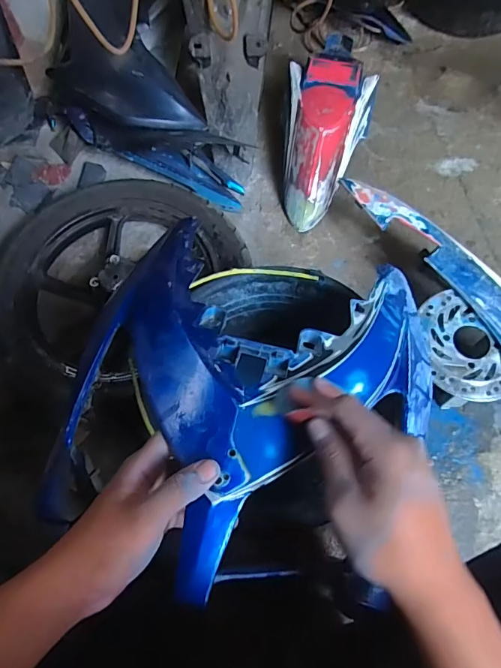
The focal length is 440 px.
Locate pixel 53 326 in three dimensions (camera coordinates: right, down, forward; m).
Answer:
(-0.377, -0.014, 0.846)

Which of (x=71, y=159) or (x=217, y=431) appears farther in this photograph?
(x=71, y=159)

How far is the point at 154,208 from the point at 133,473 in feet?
2.205

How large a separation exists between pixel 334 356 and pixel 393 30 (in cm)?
111.2

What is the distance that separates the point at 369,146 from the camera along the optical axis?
103.8 cm

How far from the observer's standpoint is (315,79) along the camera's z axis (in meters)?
0.917

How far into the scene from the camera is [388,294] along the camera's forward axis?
53.5 centimetres

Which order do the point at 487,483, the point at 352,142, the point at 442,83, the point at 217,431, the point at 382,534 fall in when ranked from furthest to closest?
the point at 442,83
the point at 352,142
the point at 487,483
the point at 217,431
the point at 382,534

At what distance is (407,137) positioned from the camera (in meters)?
1.048

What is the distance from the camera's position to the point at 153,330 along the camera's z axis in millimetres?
415

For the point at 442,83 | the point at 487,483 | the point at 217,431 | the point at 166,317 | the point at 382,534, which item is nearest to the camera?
the point at 382,534

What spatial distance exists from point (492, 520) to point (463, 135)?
0.845m

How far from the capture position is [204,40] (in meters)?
0.828

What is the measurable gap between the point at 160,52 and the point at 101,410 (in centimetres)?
89.3

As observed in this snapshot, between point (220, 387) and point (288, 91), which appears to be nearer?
point (220, 387)

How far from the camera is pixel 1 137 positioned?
102.5cm

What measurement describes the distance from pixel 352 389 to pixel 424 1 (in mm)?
1273

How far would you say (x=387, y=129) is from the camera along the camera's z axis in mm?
1058

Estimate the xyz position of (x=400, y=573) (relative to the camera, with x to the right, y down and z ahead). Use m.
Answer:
(0.088, 0.139, 0.258)

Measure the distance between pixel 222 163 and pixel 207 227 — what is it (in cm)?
20.7

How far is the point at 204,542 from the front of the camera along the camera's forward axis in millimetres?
302

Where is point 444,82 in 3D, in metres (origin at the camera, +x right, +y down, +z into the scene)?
(0.491, -0.637, 1.120)

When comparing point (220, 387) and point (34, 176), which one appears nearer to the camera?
point (220, 387)
